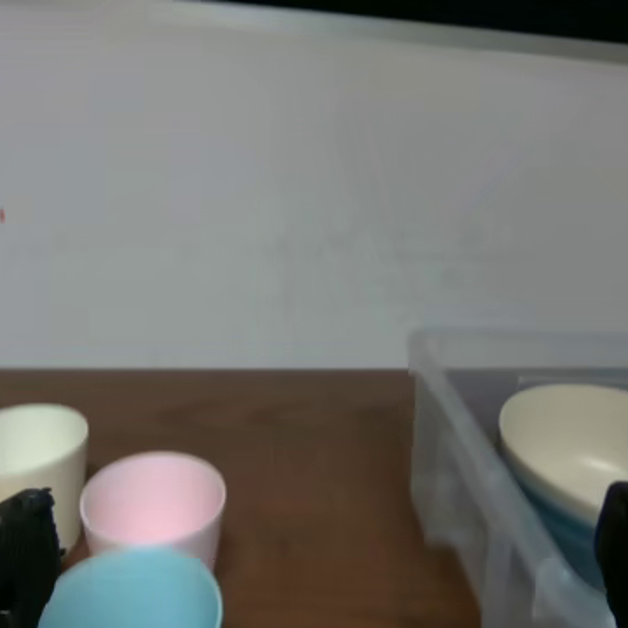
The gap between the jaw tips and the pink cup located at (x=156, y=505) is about 28.2 cm.
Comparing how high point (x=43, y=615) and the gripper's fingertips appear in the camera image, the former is lower.
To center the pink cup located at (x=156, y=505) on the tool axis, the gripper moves 9.8 cm to the left and 18.5 cm down.
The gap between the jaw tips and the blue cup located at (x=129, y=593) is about 22.4 cm.
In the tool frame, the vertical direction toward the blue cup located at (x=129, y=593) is down.
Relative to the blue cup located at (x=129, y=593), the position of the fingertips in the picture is higher.
